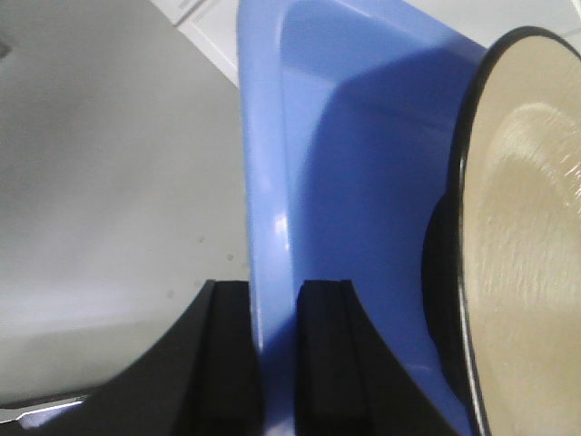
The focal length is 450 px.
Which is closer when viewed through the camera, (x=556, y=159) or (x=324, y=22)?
(x=324, y=22)

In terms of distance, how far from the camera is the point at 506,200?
7.35 inches

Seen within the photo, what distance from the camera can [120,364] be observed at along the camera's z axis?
1.058 metres

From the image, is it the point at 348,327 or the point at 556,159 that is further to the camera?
the point at 556,159

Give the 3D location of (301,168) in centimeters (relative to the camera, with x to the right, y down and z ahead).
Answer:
(0.8, -1.2, 16.3)

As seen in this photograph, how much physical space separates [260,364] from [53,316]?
1073mm

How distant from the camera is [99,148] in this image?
1.112 metres

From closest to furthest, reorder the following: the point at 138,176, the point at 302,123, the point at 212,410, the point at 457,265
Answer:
the point at 212,410 → the point at 457,265 → the point at 302,123 → the point at 138,176

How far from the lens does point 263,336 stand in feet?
0.297

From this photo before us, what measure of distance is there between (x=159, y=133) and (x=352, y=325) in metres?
1.181

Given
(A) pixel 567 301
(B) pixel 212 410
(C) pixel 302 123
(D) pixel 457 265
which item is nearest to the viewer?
(B) pixel 212 410

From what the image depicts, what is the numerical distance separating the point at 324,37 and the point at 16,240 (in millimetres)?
1033

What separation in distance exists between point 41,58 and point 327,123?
1.104 metres

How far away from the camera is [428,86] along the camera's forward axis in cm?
19.4

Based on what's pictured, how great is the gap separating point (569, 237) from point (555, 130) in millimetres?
57

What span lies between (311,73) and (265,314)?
0.102 meters

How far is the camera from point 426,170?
21.3 cm

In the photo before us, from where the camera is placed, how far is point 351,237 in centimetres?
17.3

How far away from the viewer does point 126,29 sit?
1.190 m

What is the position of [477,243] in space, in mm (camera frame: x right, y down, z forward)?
(73, 16, 167)

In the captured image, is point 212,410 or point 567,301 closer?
point 212,410

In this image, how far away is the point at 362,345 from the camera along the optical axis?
0.081 meters

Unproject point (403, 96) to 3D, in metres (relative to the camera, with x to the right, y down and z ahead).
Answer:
(0.054, -0.045, 0.195)
